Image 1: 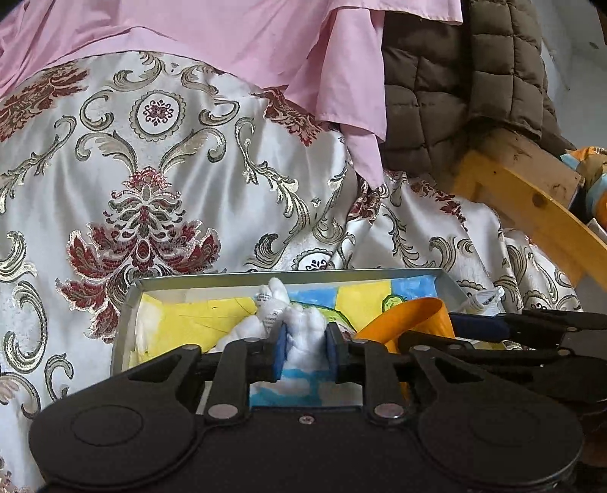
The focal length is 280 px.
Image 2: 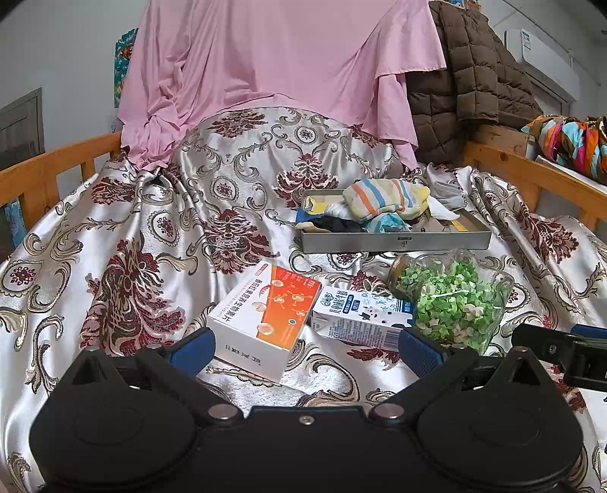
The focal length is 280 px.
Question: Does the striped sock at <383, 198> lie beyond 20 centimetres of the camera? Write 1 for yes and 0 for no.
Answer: 1

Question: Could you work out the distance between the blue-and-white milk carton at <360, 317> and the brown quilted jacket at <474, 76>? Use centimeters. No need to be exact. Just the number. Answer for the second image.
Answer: 79

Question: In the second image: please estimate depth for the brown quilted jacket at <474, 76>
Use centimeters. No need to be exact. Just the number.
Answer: 59

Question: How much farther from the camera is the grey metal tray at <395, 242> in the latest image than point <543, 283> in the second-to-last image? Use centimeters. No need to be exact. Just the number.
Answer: 18

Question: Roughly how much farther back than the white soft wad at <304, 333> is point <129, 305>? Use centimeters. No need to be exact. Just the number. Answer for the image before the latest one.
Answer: 6

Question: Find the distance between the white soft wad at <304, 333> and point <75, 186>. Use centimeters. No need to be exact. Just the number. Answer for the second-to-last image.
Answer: 24

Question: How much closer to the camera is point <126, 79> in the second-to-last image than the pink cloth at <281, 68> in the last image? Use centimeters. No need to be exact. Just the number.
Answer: 65

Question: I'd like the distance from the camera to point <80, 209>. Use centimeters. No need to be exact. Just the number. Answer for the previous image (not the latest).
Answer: 19

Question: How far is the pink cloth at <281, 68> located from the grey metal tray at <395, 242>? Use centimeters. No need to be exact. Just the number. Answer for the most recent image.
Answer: 86

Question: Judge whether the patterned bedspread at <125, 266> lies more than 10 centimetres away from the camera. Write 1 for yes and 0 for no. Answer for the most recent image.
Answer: 1

